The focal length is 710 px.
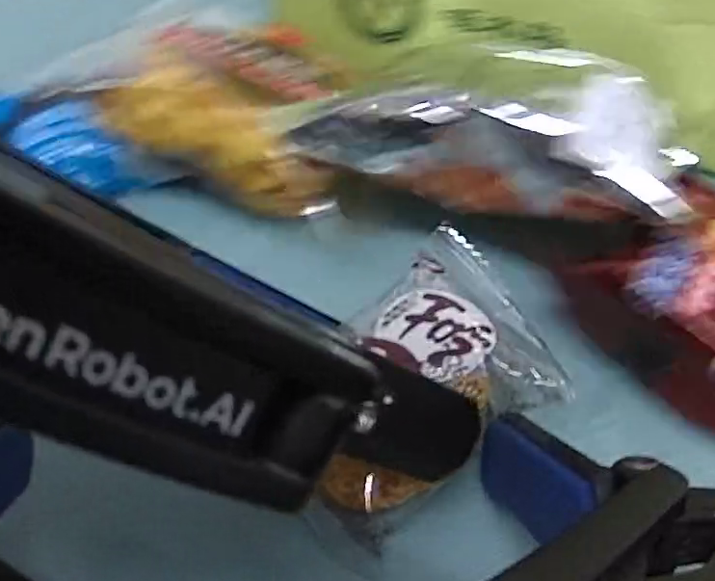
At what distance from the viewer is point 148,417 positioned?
0.070m

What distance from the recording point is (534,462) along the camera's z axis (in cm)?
11.6

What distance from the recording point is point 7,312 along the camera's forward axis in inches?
2.28

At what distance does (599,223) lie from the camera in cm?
18.6

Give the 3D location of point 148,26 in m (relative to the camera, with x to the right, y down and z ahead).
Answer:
(-0.079, -0.102, 0.257)

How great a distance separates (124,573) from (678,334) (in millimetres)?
138

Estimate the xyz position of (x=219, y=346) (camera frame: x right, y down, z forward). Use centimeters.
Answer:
(-1.4, 0.6, 7.2)

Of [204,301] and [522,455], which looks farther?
[522,455]

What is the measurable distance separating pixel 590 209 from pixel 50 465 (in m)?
0.152

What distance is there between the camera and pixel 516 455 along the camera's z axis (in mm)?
122

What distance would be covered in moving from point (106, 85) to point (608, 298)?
0.596 ft

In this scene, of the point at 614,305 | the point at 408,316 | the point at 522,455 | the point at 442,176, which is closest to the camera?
the point at 522,455

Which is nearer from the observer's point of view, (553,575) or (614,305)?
(553,575)

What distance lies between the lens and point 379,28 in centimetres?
28.2

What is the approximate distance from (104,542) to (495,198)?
0.135 meters

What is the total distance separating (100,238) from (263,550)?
10.7 centimetres

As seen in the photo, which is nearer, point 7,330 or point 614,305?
point 7,330

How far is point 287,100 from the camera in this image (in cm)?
23.5

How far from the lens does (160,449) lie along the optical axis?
71mm

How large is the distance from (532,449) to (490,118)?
0.324 ft

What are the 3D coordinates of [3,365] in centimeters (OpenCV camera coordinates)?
(-3.2, 0.7, 5.9)

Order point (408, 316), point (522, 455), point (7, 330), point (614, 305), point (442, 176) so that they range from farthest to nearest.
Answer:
point (442, 176)
point (614, 305)
point (408, 316)
point (522, 455)
point (7, 330)

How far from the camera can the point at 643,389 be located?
178mm
